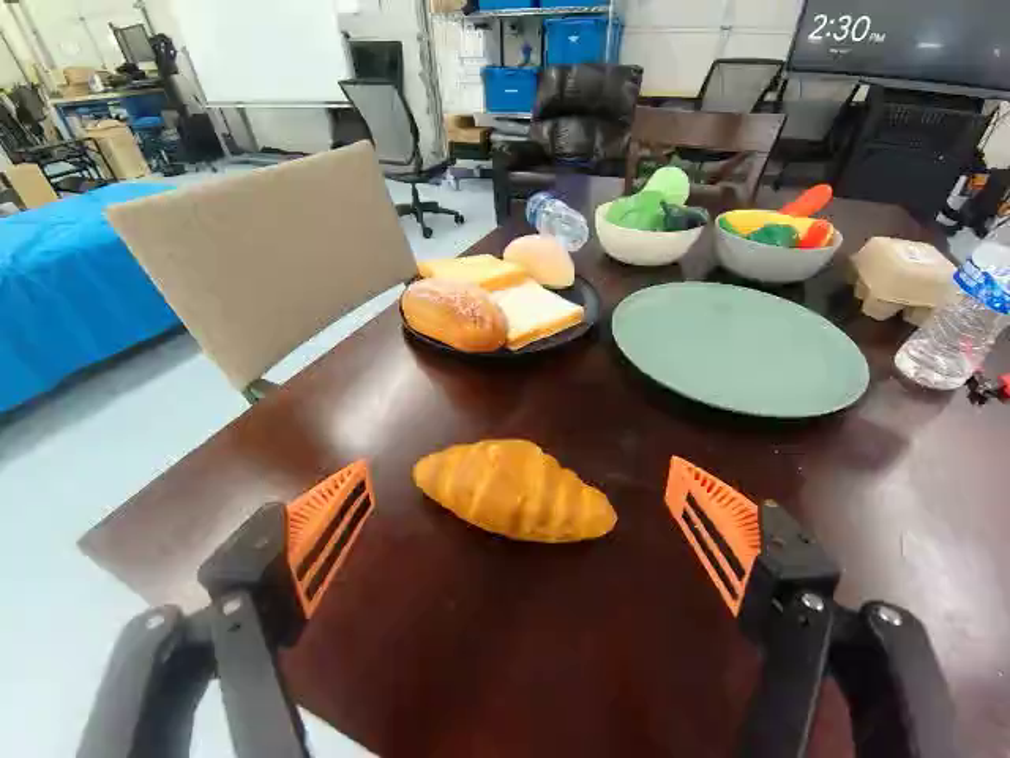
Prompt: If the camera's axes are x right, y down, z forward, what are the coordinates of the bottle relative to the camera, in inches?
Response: [1.9, -12.1, 25.5]

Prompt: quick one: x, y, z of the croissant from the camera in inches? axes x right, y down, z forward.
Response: [-0.4, 2.4, 9.6]

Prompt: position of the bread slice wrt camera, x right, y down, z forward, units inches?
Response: [0.9, -3.6, 17.6]

